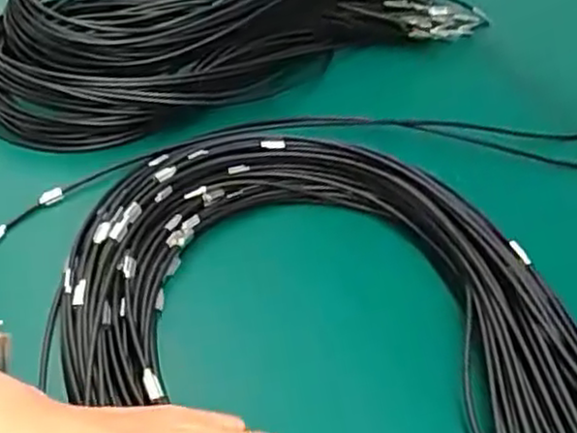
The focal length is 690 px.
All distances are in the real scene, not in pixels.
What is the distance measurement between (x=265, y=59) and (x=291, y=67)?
32 mm

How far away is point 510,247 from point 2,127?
0.378m

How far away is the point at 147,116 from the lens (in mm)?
524

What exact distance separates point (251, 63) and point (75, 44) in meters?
0.145

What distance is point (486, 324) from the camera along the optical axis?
441mm

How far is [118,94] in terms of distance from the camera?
20.30 inches

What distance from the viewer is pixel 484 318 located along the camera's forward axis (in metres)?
0.444

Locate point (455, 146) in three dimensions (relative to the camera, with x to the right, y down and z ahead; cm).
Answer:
(13.5, -5.8, 58.8)

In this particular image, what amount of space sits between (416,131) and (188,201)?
0.216 metres

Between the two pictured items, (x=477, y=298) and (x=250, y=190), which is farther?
(x=250, y=190)

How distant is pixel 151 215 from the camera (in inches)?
17.64

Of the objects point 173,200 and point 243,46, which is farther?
point 243,46

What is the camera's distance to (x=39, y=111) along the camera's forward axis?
0.504 meters

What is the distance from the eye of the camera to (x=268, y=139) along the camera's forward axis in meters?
0.513

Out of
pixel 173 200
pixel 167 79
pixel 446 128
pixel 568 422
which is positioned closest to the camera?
pixel 568 422

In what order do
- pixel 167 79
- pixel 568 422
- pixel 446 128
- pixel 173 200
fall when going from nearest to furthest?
pixel 568 422 < pixel 173 200 < pixel 167 79 < pixel 446 128

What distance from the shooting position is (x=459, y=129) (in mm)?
594

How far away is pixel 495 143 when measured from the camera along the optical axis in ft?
1.947

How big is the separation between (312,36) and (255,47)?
8.2 centimetres

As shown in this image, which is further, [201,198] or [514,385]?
[201,198]

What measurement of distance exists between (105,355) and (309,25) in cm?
38.4

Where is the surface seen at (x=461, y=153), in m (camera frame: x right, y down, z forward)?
(0.139, -0.052, 0.587)

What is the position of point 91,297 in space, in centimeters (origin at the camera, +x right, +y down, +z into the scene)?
(-11.4, 4.7, 39.0)
